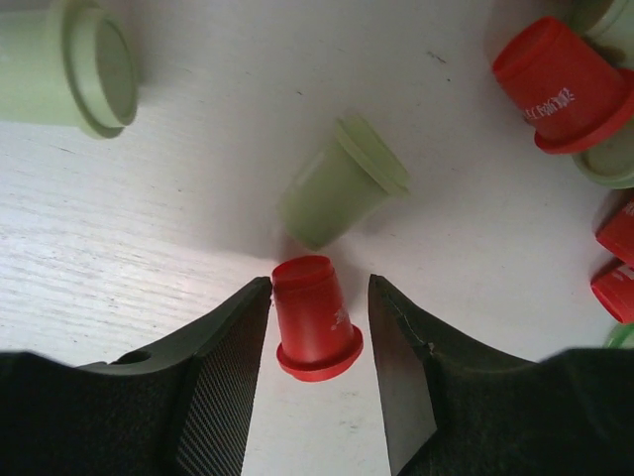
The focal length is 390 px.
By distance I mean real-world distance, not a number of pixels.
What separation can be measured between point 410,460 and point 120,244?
122mm

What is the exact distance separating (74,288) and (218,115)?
0.086 metres

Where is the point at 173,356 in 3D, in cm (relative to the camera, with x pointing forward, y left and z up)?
(7.6, 2.9, -2.3)

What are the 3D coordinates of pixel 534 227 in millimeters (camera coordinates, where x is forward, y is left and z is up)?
(185, -103, 6)

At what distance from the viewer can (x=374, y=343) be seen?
5.29 inches

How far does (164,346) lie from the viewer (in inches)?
3.25

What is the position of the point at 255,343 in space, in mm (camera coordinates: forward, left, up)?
(120, 20, -32)

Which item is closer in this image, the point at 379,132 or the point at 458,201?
the point at 379,132

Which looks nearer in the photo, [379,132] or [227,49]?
[227,49]

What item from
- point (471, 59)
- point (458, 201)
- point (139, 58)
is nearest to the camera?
point (139, 58)

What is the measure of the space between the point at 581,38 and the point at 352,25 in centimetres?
8.2

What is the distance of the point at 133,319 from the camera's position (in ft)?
0.523

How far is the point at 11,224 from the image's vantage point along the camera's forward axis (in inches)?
5.28

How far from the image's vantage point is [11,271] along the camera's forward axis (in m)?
0.140

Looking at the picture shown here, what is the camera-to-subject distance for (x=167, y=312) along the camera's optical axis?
6.35 inches

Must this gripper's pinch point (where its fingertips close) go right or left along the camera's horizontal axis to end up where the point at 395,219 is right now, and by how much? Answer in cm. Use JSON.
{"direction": "right", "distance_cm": 3.8}

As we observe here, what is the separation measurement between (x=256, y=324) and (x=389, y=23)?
0.112 meters

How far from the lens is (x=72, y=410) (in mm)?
40

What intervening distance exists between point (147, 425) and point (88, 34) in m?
0.090

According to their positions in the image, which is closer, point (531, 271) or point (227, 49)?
point (227, 49)

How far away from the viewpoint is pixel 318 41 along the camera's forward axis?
0.431 feet

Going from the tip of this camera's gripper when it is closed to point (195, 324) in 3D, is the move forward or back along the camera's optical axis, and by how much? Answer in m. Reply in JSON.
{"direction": "back", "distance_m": 0.052}

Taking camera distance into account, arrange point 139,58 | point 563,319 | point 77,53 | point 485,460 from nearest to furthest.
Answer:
point 485,460 → point 77,53 → point 139,58 → point 563,319

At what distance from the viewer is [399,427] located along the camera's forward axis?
9.2 centimetres

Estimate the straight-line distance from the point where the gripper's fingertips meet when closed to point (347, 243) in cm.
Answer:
3.0

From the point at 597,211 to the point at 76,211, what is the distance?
22.9 cm

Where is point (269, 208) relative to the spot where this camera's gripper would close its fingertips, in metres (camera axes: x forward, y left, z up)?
(0.004, 0.014, 0.030)
